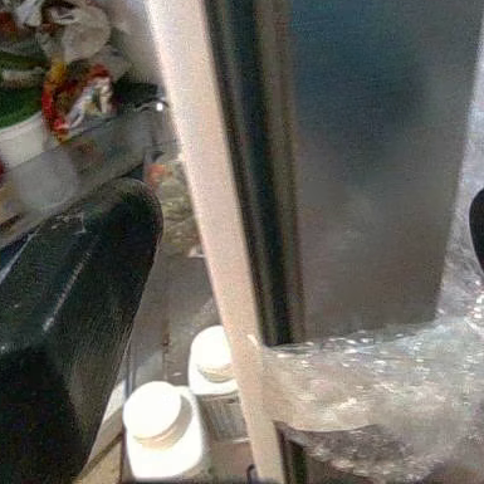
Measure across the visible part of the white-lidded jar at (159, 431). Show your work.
Actual size ≈ 5.4 cm
Edges: (124, 436), (203, 426)
Size in the image = sqrt((203 - 124)^2 + (436 - 426)^2) = 80 px
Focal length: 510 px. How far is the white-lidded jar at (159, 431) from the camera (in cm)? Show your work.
Depth = focal length * actual size / size in the image = 510 * 5.4 / 80 = 34.4 cm
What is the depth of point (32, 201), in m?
0.688
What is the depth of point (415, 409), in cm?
15.1
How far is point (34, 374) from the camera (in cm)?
5.7
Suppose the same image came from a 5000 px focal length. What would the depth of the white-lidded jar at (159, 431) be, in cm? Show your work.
Depth = focal length * actual size / size in the image = 5000 * 5.4 / 80 = 337.5 cm
